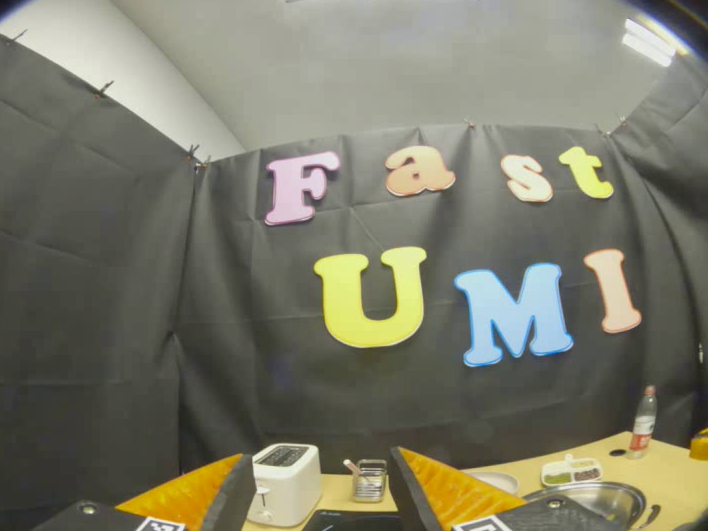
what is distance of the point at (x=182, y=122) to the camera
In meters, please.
~1.740 meters
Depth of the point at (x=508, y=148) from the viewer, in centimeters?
~112.9 centimeters
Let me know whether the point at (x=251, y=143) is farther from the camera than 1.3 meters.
yes
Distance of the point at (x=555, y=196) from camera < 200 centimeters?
yes
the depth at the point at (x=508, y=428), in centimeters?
~77.4 centimeters
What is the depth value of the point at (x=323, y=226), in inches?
~43.4 inches
